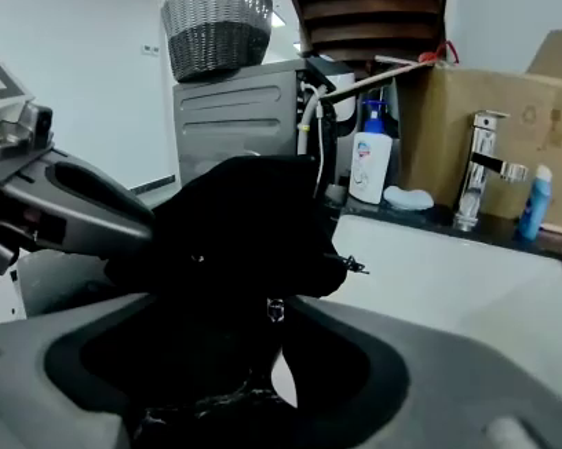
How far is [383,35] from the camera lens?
4.603ft

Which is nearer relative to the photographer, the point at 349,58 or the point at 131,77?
the point at 131,77

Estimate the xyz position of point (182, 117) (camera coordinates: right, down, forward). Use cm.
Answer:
(-36.4, -41.1, 66.9)

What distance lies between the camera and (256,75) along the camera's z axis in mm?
512

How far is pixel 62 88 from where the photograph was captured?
0.797 m

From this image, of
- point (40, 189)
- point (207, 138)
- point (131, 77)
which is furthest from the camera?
point (131, 77)

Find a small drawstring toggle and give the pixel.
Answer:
[351,263]

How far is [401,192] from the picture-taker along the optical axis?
14.33 inches

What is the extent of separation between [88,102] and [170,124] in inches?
36.43

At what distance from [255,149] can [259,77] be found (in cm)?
21.6

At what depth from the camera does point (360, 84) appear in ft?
1.092

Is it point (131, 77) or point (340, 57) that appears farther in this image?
point (340, 57)

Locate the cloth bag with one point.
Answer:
[233, 244]

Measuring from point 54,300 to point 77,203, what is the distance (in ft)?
0.363

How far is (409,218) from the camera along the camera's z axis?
339 millimetres

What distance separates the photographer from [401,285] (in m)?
0.231

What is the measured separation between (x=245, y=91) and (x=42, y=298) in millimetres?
657

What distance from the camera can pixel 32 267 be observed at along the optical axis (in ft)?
0.407

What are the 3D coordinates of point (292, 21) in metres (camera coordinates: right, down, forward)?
(0.389, -3.020, 2.371)
